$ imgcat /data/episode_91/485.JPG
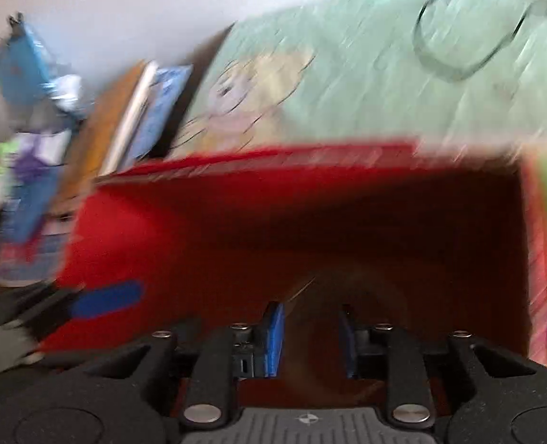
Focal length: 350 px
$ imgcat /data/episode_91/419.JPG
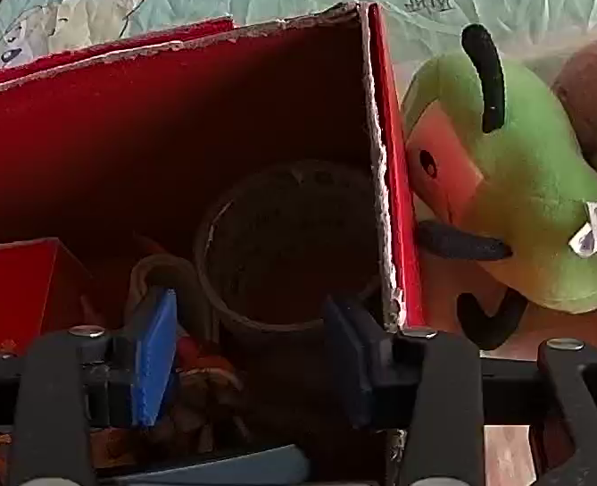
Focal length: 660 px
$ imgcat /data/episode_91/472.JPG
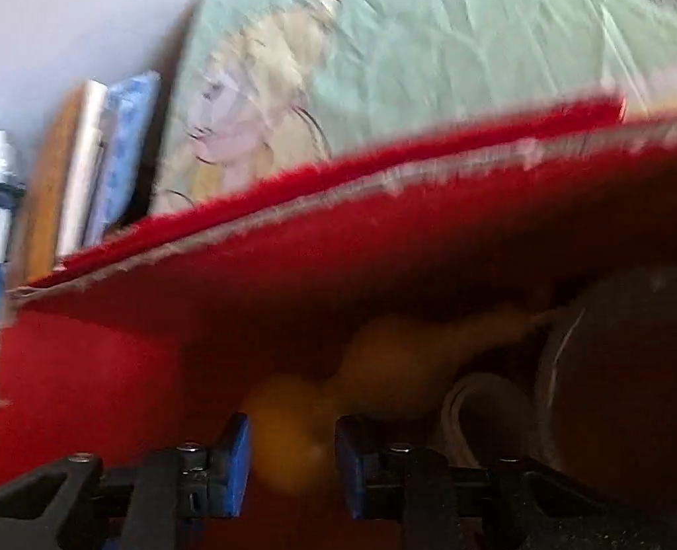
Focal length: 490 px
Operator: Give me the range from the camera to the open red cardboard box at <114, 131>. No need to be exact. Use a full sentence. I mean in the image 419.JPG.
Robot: Looking through the camera, the open red cardboard box at <114, 131> is about 0.27 metres away.
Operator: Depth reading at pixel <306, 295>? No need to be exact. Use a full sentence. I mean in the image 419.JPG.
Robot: From the lens, pixel <306, 295> is about 0.30 metres away.
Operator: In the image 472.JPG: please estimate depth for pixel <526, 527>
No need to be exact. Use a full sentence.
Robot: Pixel <526, 527> sits 0.06 metres from the camera.
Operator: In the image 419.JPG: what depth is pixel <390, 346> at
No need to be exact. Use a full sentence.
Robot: Seen from the camera, pixel <390, 346> lies at a depth of 0.11 metres.
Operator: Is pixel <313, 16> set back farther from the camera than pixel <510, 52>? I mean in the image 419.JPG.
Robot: No
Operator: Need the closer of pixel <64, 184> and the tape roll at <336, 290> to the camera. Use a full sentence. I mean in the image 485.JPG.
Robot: Measured from the camera, the closer of pixel <64, 184> and the tape roll at <336, 290> is the tape roll at <336, 290>.
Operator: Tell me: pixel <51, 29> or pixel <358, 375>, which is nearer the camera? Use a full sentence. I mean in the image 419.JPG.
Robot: Of pixel <51, 29> and pixel <358, 375>, the lower depth value goes to pixel <358, 375>.
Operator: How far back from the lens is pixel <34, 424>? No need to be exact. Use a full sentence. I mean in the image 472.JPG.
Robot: Seen from the camera, pixel <34, 424> lies at a depth of 0.19 metres.
